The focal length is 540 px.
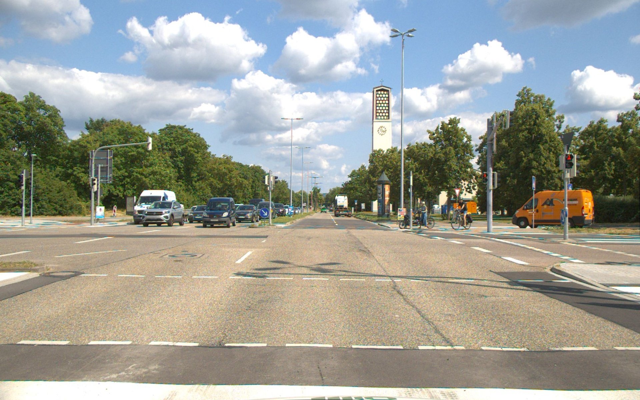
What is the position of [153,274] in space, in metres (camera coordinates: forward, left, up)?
(10.54, 3.36, -1.45)

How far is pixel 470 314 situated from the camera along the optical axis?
7.31 metres

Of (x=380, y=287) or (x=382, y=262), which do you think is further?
(x=382, y=262)

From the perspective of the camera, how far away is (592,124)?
59.1m

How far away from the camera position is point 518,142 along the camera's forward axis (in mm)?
55080

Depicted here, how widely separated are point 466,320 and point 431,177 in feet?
162

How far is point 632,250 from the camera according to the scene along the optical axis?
16.2 metres

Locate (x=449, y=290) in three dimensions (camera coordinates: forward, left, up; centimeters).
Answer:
(915, -211, -152)

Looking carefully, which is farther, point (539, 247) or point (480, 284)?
point (539, 247)

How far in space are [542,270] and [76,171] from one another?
60.6 metres

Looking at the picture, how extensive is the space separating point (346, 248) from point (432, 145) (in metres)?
39.3

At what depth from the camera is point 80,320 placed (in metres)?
6.62

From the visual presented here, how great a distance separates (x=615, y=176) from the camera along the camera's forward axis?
5066cm

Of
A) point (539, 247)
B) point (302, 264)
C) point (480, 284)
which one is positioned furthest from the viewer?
point (539, 247)

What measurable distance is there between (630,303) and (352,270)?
5294 mm

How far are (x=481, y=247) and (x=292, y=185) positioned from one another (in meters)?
41.9

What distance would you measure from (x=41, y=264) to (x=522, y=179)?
5033 cm

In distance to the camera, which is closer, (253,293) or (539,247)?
(253,293)

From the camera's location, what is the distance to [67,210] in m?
55.7

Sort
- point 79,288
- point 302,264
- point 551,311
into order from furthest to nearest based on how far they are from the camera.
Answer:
point 302,264 > point 79,288 > point 551,311

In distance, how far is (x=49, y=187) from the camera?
5419cm

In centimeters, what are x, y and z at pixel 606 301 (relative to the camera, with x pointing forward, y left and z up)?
(826, -432, -154)

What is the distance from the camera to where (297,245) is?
56.4ft
